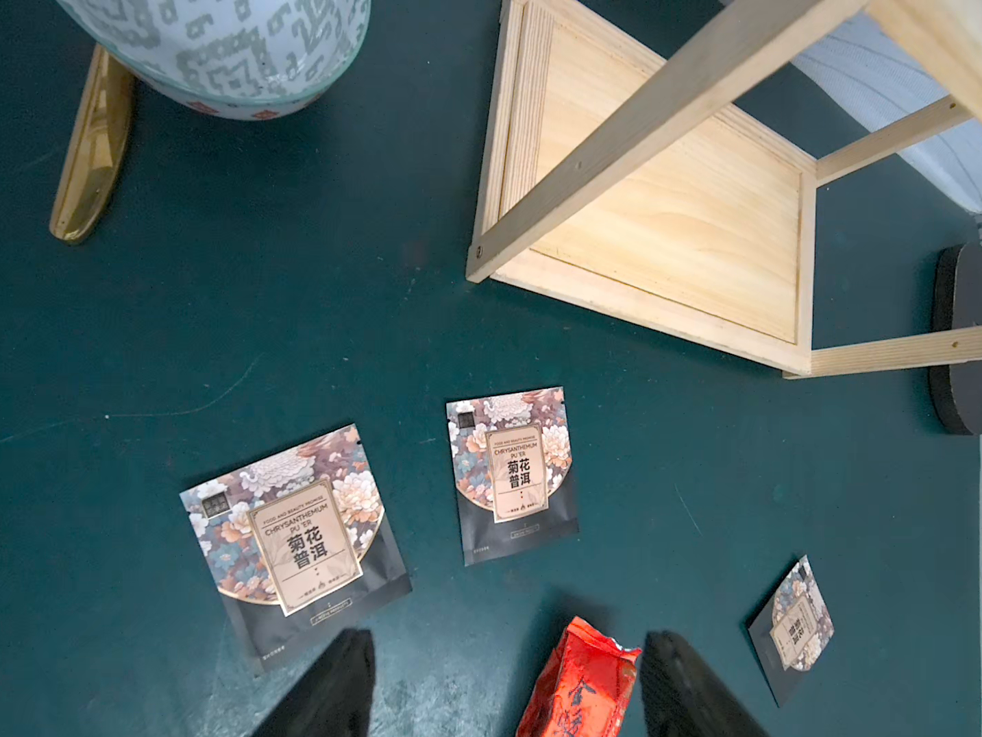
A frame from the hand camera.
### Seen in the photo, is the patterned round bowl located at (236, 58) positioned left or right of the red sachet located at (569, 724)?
Left.

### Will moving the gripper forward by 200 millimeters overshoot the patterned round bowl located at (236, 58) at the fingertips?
Yes.

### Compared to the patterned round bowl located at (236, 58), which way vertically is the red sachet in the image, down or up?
Down.

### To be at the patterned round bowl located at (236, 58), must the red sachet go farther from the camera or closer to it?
Closer.

